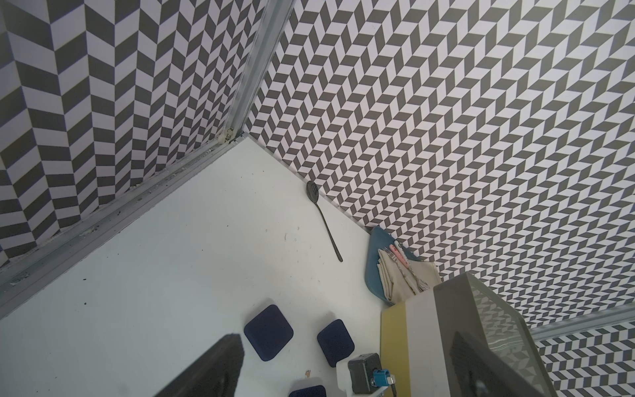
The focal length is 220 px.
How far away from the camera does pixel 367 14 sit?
38.8 centimetres

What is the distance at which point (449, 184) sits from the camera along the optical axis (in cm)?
55.6

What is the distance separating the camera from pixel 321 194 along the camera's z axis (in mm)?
625

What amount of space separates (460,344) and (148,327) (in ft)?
1.156

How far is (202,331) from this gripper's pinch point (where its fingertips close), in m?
0.297

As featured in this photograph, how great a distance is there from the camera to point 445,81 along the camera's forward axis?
16.90 inches

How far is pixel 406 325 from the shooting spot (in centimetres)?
43.9

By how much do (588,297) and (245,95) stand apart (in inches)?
44.49

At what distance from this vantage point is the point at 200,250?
0.357 metres

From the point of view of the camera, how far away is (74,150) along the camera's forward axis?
22.9cm

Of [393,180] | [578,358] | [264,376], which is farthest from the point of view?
[578,358]

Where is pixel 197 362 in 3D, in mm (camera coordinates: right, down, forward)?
(-45, 45, 72)

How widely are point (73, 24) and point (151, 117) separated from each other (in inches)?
5.26

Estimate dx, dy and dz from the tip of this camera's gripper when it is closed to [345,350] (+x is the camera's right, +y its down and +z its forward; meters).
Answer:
(0.015, 0.179, 0.301)

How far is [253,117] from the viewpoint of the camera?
532 millimetres

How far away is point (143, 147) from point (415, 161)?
1.689 feet

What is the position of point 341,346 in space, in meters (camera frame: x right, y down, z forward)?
(0.008, 0.223, 0.397)

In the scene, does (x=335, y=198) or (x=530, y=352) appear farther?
(x=335, y=198)

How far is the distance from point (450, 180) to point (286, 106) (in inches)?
16.62

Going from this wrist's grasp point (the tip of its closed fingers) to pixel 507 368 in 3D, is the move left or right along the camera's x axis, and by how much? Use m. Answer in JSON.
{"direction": "right", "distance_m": 0.053}

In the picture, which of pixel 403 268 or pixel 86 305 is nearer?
pixel 86 305

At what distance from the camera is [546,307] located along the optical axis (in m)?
0.763

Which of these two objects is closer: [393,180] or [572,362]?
[393,180]

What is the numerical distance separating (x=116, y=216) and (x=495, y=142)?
0.691 m

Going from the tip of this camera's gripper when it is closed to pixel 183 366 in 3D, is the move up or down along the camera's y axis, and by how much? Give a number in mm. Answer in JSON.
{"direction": "down", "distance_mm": 128}

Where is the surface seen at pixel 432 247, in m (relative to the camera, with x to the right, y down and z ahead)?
(0.293, 0.098, 0.684)

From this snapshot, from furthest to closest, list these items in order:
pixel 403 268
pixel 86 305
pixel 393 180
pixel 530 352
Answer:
pixel 403 268
pixel 393 180
pixel 530 352
pixel 86 305
